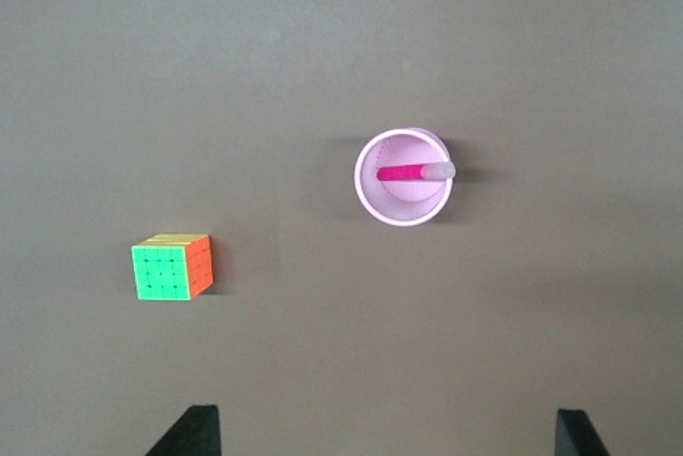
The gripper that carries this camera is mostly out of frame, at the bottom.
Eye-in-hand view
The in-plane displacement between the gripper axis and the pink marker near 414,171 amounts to 0 cm right and 8 cm up.
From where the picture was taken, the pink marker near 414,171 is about 55 cm away.
